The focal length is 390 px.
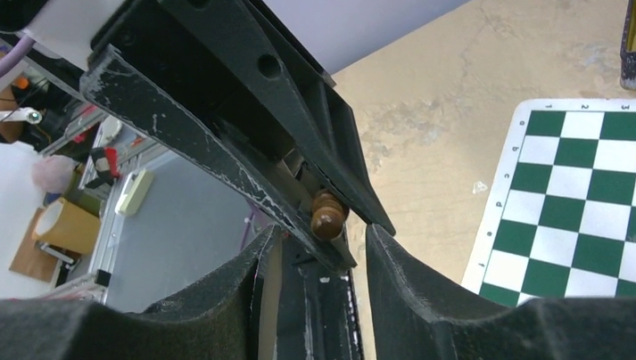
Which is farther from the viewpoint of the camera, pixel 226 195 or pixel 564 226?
pixel 226 195

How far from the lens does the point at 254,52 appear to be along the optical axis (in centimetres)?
14.3

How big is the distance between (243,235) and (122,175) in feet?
1.601

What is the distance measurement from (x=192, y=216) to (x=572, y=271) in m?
0.589

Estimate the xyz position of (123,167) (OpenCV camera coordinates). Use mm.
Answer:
(-478, -29, 961)

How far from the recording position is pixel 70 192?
242.6cm

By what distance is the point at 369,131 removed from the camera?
0.598 metres

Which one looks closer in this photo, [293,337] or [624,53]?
[624,53]

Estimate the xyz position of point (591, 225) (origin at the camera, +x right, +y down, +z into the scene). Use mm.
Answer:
(268, 45, 368)

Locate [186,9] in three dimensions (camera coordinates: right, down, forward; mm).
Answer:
(-45, -58, 134)

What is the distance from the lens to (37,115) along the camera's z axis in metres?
1.368

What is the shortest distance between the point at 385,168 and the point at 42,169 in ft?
8.745

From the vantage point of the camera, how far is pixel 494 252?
1.331 feet

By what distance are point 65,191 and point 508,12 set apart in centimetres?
266.4

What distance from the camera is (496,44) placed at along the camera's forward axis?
0.550 meters

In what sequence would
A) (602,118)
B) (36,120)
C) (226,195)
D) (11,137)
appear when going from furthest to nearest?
(11,137) → (36,120) → (226,195) → (602,118)

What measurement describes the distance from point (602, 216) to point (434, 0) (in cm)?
44.8

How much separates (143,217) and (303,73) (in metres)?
0.726

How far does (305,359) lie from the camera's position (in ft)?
1.485

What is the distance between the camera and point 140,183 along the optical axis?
827mm

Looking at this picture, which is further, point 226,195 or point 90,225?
point 90,225

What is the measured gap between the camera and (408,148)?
1.776ft

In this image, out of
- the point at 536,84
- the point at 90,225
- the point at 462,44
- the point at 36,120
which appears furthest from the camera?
the point at 90,225
